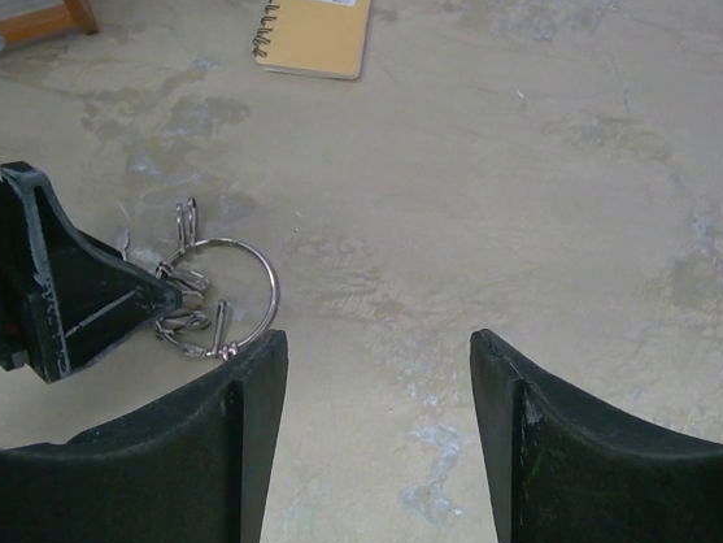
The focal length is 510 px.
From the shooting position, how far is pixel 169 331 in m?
0.333

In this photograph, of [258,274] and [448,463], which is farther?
[258,274]

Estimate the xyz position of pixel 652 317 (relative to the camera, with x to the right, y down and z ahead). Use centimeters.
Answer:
(20.2, 3.2, 34.3)

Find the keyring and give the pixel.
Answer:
(270,286)

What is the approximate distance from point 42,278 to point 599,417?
22.6 centimetres

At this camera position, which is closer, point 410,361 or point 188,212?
point 410,361

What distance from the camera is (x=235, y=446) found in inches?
3.79

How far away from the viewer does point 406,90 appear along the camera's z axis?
0.412 m

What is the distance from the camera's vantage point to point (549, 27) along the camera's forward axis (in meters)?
0.441

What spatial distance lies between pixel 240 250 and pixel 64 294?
0.131m

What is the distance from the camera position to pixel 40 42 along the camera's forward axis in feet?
1.390

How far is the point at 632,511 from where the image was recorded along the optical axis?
53 millimetres

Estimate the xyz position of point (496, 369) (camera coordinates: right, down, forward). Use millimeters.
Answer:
(31, 22, 115)

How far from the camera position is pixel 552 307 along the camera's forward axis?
34.5 centimetres

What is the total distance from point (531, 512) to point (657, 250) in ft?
1.103

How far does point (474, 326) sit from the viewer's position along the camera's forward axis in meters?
0.340

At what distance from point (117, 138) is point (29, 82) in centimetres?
9.1

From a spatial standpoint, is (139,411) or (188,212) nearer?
(139,411)
